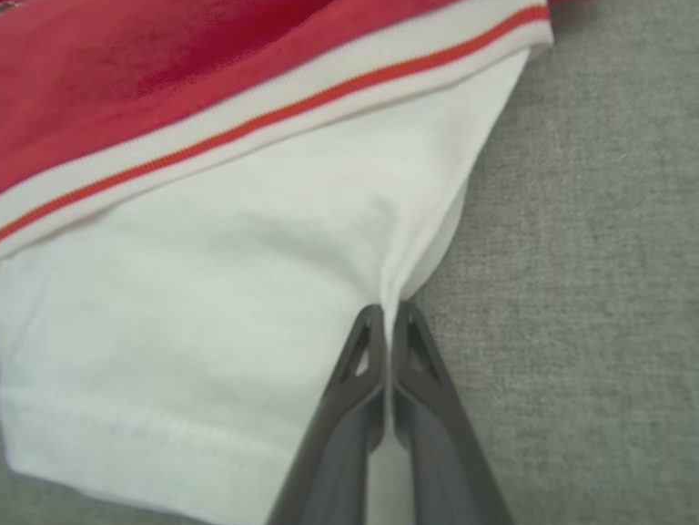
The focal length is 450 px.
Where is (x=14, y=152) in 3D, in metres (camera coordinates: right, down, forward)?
(-0.098, -0.032, 0.136)

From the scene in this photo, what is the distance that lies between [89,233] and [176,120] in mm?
38

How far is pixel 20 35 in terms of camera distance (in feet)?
0.428

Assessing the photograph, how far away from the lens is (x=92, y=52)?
125mm

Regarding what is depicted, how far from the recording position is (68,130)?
5.17 inches

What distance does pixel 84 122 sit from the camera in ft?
0.429

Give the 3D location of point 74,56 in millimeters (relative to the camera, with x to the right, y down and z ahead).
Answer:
(-75, -56, 126)

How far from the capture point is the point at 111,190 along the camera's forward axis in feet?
0.405

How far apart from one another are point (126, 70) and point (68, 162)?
3.0cm

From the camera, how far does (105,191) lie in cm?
12.4

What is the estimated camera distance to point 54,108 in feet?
0.430

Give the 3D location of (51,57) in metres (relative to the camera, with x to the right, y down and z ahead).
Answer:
(-0.082, -0.056, 0.128)

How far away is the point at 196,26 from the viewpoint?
0.398ft

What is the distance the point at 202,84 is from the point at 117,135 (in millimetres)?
27

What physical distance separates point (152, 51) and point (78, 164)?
0.037 m

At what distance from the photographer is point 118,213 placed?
0.124 metres
